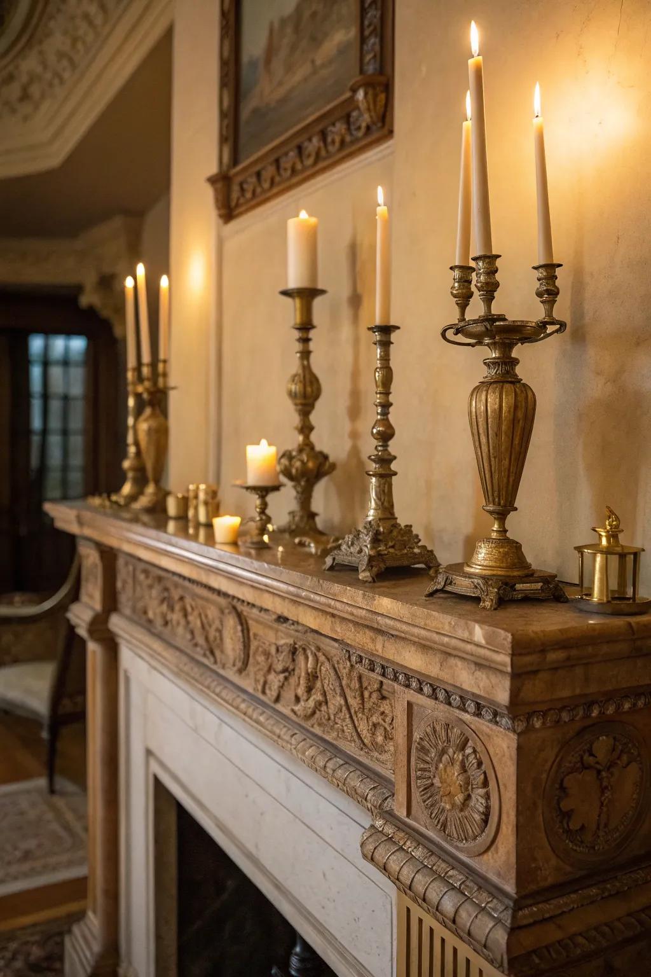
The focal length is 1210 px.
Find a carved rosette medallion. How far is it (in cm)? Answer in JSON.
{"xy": [455, 785], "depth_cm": 142.0}
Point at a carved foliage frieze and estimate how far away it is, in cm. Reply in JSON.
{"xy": [264, 656], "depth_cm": 197.6}
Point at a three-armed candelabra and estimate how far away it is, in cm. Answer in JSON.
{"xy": [500, 433], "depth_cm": 142.1}
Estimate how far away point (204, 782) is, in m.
2.339
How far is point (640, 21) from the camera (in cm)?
151.0
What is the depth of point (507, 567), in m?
1.435
